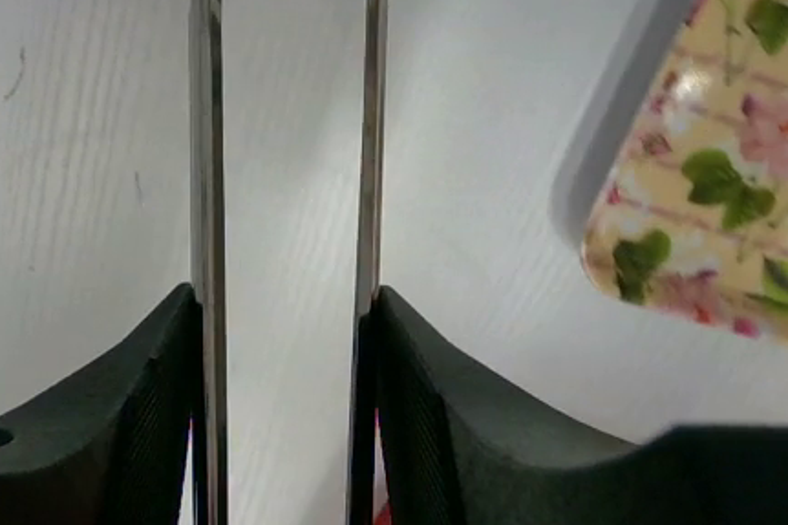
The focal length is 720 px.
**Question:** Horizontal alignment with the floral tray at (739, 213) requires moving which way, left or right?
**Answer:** Right.

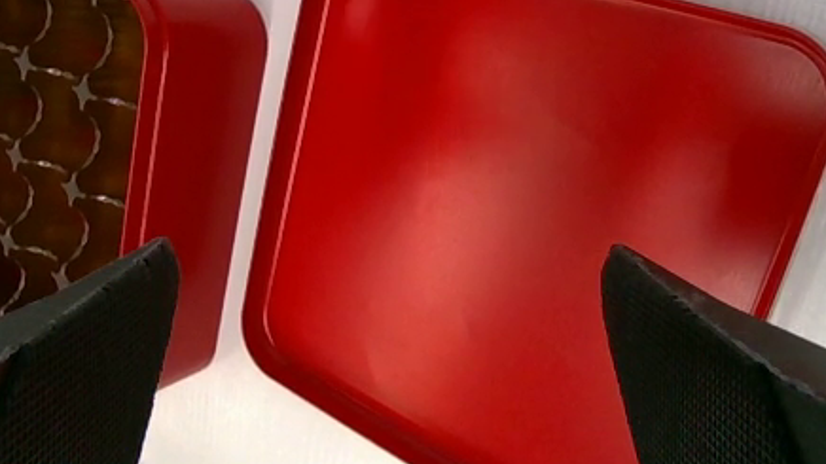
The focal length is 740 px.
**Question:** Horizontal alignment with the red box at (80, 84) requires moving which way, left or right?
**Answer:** Left.

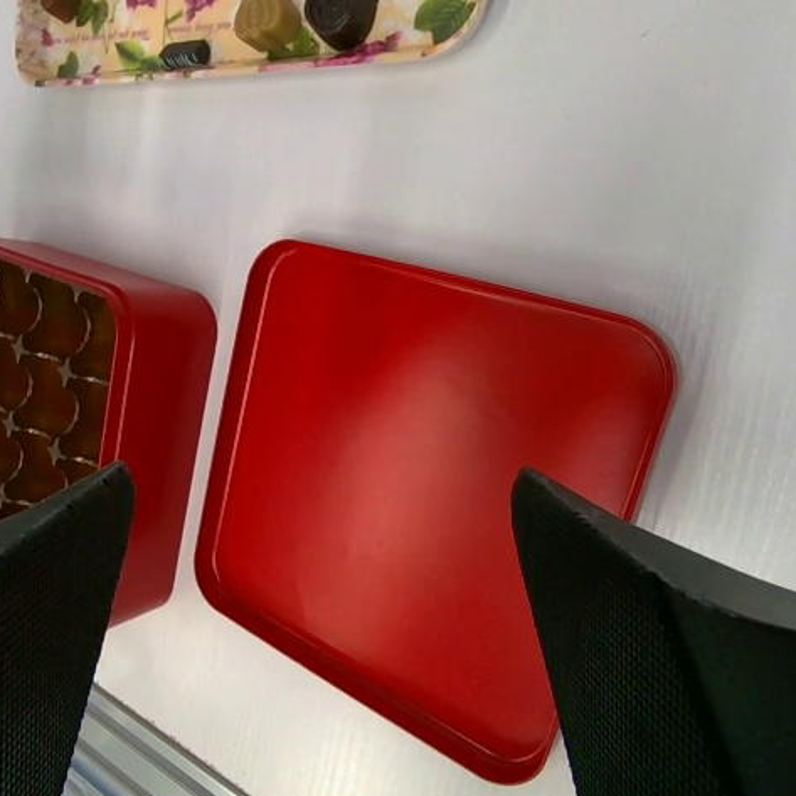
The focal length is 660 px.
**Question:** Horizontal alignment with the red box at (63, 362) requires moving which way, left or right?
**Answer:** Left.

